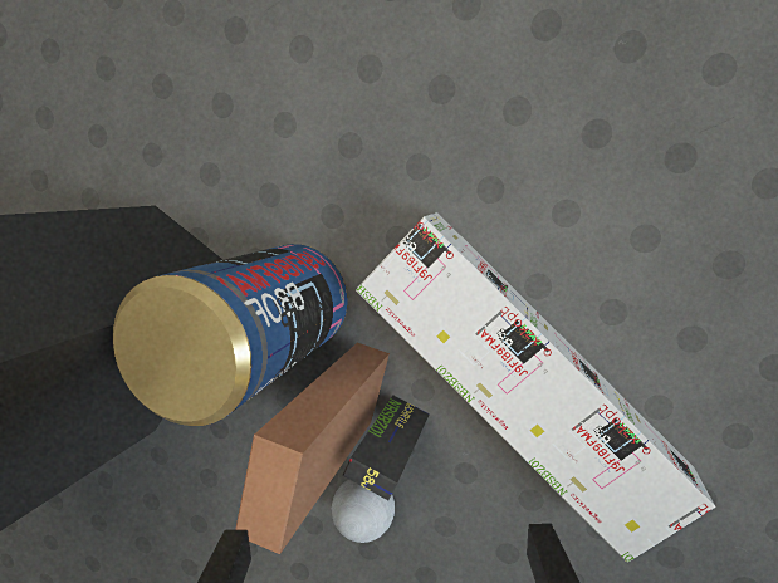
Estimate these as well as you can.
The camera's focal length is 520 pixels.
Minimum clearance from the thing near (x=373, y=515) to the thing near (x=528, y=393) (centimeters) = 8.8
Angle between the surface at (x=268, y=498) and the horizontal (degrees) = 0
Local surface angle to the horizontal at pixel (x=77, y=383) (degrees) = 90
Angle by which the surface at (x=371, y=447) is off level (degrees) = 90
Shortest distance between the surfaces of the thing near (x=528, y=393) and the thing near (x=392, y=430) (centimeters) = 3.9
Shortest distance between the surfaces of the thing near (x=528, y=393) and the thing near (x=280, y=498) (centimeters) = 2.9
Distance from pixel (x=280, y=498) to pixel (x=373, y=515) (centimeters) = 11.7
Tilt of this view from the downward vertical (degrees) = 20
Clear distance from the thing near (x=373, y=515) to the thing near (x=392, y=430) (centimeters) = 3.9
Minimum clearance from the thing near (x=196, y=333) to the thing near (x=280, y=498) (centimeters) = 1.4
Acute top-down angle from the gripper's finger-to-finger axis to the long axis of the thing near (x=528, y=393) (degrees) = 44
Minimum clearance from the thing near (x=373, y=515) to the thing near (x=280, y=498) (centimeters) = 3.0
